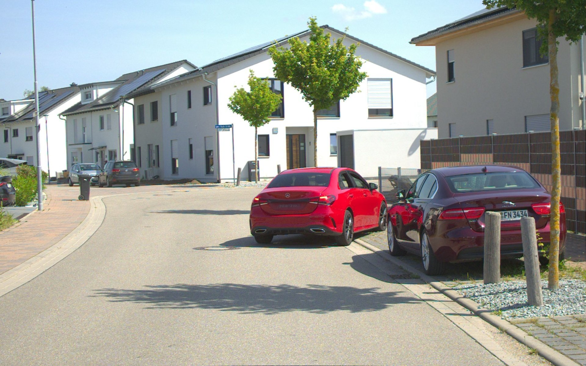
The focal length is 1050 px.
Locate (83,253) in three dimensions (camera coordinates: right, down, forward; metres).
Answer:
(-3.48, 1.24, 17.57)

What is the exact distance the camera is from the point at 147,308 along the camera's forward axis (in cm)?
1109

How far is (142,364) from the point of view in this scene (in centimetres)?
798

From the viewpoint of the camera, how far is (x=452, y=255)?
43.5 feet

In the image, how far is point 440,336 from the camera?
929 cm

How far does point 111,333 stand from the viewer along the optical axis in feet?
31.0

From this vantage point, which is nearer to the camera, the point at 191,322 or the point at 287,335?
the point at 287,335

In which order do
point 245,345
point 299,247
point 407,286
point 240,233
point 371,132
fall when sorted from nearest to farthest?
point 245,345 < point 407,286 < point 299,247 < point 240,233 < point 371,132

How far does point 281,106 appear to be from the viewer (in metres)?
48.9

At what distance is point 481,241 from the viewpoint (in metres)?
13.0

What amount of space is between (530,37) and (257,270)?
21.1 m

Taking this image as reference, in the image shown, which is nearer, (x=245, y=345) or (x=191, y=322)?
(x=245, y=345)

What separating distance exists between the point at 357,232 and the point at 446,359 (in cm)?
1099

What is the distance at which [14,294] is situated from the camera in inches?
480

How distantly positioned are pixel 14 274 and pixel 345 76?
16.4m

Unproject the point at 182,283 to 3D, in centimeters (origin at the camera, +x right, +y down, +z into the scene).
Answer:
(-139, 133, 1338)

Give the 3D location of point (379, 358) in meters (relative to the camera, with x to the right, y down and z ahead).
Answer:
(0.71, 1.42, 8.31)

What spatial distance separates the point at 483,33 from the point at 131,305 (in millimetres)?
27789

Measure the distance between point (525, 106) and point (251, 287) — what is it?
904 inches

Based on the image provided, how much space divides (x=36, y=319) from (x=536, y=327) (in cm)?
478

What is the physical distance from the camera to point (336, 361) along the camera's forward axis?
8118mm

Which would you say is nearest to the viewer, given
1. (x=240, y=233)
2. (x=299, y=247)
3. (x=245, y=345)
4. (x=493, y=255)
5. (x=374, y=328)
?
(x=245, y=345)

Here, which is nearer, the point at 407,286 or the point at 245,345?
the point at 245,345
